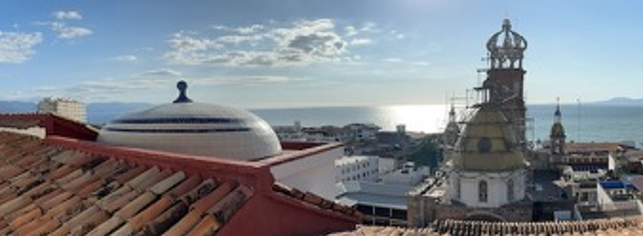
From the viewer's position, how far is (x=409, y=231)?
18.5 feet

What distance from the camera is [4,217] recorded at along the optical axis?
231 inches

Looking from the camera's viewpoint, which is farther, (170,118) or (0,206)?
(170,118)

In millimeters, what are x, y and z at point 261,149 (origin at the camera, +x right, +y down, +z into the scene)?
(-829, 481, 8156)

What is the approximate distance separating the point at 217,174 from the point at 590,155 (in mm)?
63998

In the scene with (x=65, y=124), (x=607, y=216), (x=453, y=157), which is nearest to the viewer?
(x=65, y=124)

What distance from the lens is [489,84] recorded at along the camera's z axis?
42.1 metres

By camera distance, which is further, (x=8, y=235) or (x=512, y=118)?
(x=512, y=118)

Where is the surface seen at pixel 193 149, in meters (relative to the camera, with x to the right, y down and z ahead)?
(-1.70, 0.45, 7.75)

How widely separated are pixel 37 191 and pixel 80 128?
4449mm

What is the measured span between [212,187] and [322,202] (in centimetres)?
90

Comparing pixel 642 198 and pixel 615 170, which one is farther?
pixel 615 170

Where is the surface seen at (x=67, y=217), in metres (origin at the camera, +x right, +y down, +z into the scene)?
(-2.06, 0.85, 4.87)

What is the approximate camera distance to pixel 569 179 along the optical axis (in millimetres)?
37658

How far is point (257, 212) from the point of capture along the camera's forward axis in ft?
11.8

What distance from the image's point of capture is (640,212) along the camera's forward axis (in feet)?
73.6

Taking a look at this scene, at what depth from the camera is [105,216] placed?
4.50m

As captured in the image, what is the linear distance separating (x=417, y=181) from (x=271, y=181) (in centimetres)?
4175

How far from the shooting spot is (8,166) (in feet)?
29.3

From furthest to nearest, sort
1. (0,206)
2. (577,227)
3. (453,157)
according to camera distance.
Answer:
1. (453,157)
2. (577,227)
3. (0,206)

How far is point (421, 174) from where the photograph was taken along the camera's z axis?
4661cm

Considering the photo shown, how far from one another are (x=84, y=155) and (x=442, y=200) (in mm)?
24018

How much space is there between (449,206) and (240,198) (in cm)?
2537
